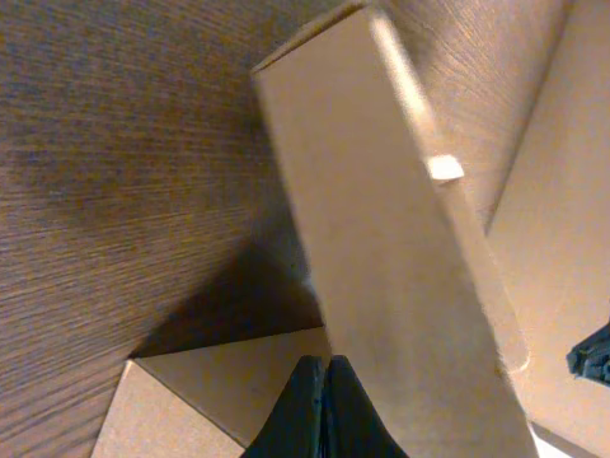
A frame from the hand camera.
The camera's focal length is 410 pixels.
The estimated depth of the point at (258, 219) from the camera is 17.3 centimetres.
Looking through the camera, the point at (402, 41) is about 22.1 centimetres away.
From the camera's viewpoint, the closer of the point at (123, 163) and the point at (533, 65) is the point at (123, 163).
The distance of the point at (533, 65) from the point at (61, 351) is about 65.4 centimetres.
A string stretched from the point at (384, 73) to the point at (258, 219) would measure 8.3 centimetres.
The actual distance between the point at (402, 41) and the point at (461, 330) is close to 17.4 centimetres.
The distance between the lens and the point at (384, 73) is 11.3 centimetres.
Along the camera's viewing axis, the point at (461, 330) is 10.3 centimetres out.
